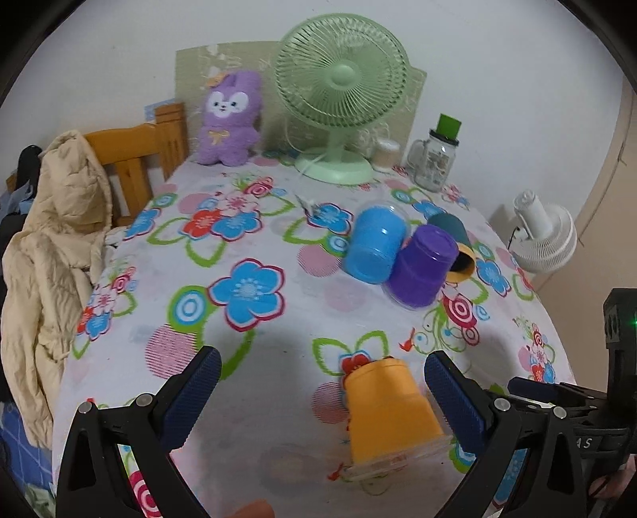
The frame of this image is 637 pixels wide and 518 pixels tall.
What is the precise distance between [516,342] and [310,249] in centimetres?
31.5

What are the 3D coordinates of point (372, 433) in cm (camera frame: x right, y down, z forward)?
(3.2, 9.8, 13.0)

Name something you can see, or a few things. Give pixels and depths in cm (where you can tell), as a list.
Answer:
- green desk fan [339, 100]: 29.9 cm
- orange cup [392, 413]: 13.4 cm
- green lid [448, 126]: 39.6 cm
- small white container [386, 154]: 49.7 cm
- purple plush toy [229, 120]: 38.7 cm
- beige jacket [52, 255]

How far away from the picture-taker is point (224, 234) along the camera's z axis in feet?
1.010

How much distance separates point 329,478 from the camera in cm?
14.3

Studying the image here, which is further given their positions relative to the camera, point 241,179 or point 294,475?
point 241,179

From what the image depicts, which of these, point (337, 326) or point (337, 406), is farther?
point (337, 326)

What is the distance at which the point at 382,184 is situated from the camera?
47.8 centimetres

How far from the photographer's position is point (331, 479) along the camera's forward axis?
0.467 ft

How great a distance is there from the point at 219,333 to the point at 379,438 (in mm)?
167

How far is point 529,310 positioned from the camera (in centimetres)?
29.5

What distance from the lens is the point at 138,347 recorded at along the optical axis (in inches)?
7.32

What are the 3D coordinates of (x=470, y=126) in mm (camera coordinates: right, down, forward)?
(421, -428, 493)

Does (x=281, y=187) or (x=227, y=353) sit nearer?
(x=227, y=353)

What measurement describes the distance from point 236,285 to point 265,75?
475 millimetres

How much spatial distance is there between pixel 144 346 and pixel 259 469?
156mm

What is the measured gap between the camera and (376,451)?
0.390 ft

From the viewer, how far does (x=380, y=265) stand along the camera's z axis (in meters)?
0.255
